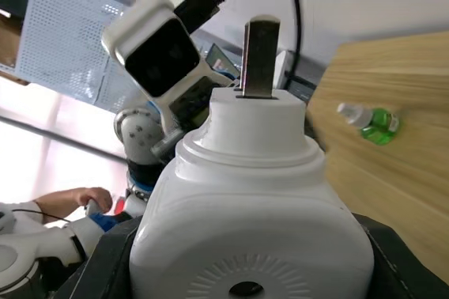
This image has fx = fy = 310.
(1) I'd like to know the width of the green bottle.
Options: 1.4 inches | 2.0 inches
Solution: 1.4 inches
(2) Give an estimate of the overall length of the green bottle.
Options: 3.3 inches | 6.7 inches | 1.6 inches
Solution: 3.3 inches
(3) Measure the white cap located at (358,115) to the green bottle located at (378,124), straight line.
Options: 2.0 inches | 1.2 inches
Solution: 1.2 inches
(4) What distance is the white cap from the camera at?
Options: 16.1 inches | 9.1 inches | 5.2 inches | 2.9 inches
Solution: 16.1 inches
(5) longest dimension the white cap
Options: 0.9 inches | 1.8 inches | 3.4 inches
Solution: 1.8 inches
